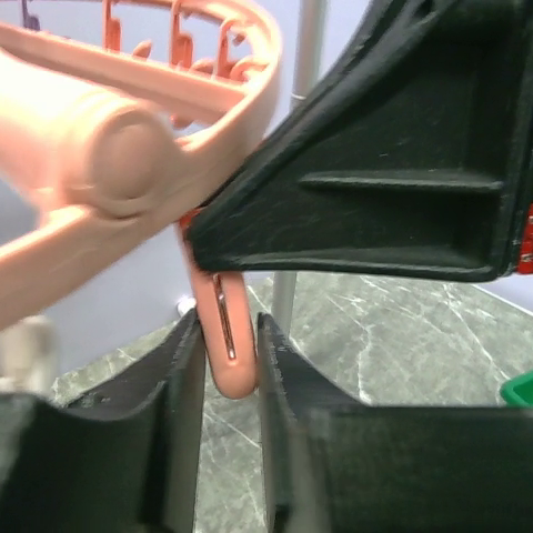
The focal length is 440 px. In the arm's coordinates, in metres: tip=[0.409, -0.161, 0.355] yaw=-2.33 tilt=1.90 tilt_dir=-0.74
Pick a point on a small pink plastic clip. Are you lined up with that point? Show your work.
Small pink plastic clip: pixel (231, 355)
Where the gripper would land, going straight down: (234, 320)
Offset right in the image ≈ -0.001 m
Offset up in the image ≈ -0.025 m
Image right, in the arm's axes = (cos(yaw), sin(yaw)) = (cos(-2.33), sin(-2.33)) = (-0.688, -0.725)
Image up, in the arm's axes = (-sin(yaw), cos(yaw)) = (0.725, -0.688)
Move = offset right · image right + offset up · image up = -0.001 · (-0.688, -0.725) + (-0.025) · (0.725, -0.688) = (-0.017, 0.018) m
Target = tip + move = (0.409, -0.161) + (-0.017, 0.018) = (0.392, -0.143) m
Length of the move = √((-0.017)² + 0.018²) = 0.025 m
Lined up (within 0.02 m)? 0.025 ≥ 0.02, so no
